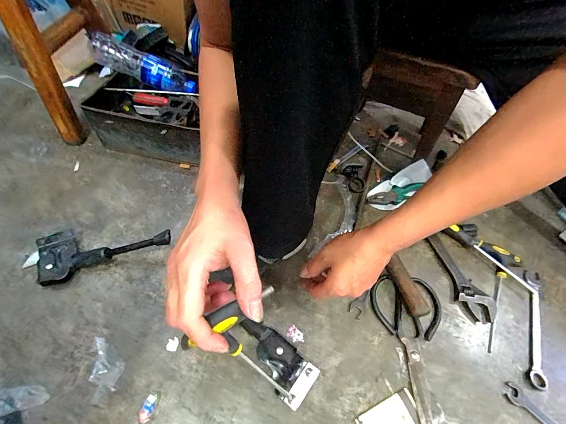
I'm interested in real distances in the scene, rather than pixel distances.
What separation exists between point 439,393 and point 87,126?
89.5cm

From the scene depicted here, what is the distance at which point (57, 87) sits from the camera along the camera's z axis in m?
0.584

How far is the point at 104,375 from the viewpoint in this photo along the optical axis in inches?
15.72

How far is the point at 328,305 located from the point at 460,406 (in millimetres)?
232

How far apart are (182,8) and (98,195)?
25.03 inches

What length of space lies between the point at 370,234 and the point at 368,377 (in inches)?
9.87

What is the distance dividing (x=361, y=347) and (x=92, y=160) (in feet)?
2.268

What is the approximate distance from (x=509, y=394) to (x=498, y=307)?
134 millimetres

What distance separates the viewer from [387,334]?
46.3 cm

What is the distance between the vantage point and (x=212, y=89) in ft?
1.124

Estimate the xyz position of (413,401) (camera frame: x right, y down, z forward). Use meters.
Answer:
(0.192, 0.278, 0.411)

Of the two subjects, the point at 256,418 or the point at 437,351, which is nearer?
the point at 256,418

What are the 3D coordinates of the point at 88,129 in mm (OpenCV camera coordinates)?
(-476, -203, 666)

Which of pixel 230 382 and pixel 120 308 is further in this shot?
pixel 120 308

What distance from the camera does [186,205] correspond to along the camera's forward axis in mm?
587

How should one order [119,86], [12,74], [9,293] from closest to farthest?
[9,293] → [119,86] → [12,74]

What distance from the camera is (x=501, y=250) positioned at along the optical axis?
0.546m

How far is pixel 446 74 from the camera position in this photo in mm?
449

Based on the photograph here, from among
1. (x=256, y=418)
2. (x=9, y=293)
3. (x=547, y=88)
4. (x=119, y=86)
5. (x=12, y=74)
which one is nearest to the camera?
(x=547, y=88)

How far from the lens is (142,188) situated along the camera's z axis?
60.2cm

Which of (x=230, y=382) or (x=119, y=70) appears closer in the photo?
(x=230, y=382)

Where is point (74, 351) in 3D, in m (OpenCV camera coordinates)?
(-0.313, 0.209, 0.415)

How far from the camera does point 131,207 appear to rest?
0.565 m
